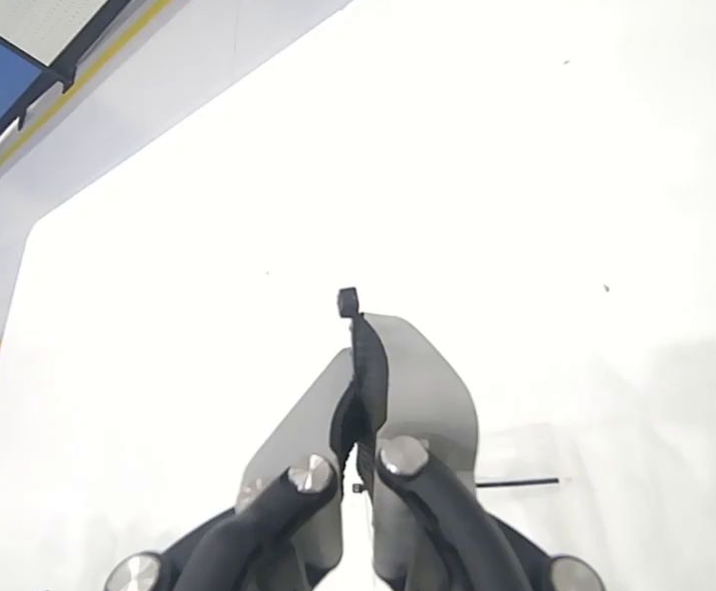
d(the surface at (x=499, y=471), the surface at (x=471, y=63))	253 millimetres
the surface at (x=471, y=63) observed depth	311 millimetres
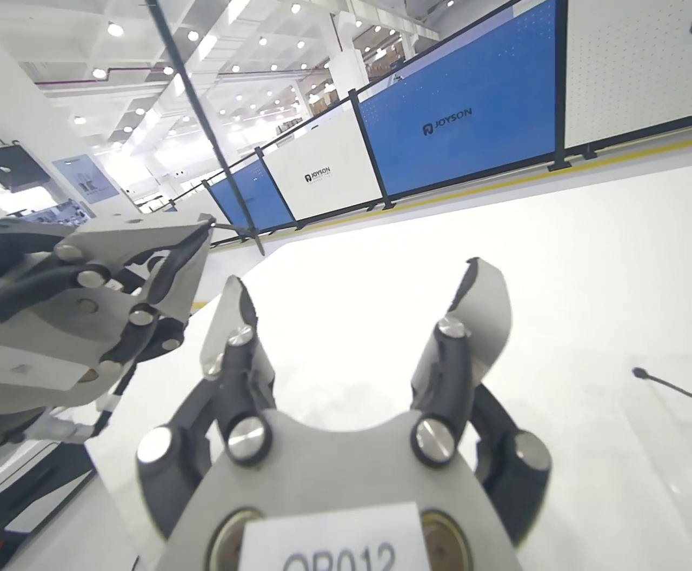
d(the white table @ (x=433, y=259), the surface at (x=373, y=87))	2363 millimetres
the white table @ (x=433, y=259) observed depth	381 millimetres
